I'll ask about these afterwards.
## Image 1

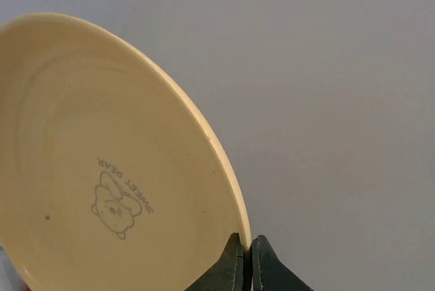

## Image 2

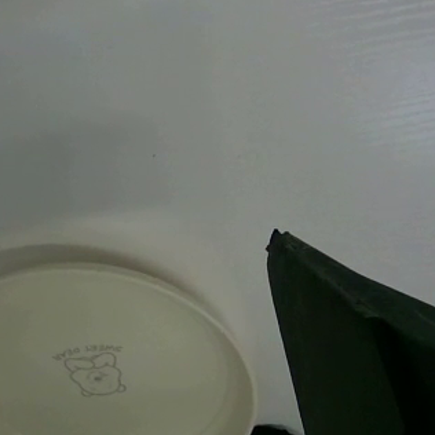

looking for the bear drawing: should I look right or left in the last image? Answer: left
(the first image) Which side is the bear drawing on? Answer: left
